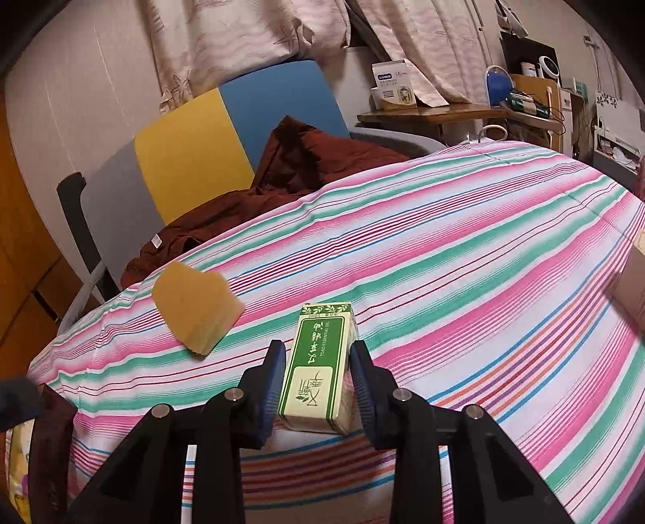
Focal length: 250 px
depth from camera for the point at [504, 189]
22.7 centimeters
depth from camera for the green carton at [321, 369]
10.2 centimeters
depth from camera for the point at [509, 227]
17.9 centimeters
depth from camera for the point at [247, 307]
20.9 centimeters
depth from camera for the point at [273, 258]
25.3 centimeters
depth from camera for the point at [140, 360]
19.2 centimeters
